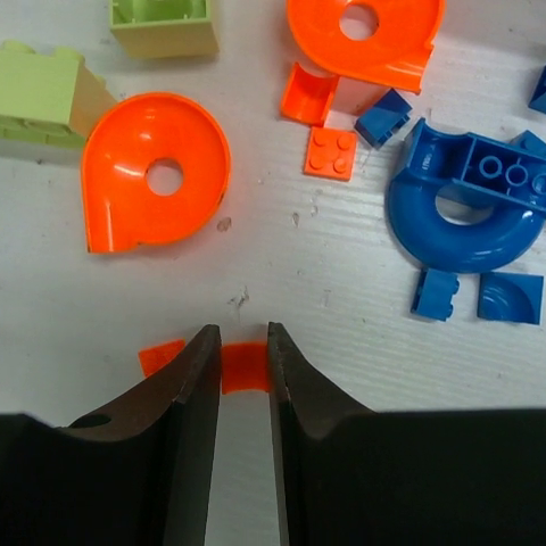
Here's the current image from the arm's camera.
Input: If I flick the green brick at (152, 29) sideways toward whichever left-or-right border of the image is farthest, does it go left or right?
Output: Right
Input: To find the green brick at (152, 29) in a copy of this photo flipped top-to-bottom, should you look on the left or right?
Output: Left
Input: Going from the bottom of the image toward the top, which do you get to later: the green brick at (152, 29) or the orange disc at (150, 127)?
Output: The green brick
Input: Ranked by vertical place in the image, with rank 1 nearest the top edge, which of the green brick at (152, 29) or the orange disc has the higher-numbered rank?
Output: The orange disc
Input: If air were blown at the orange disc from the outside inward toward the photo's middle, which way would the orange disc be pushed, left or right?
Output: Right
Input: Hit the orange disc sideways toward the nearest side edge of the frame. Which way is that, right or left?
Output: Left
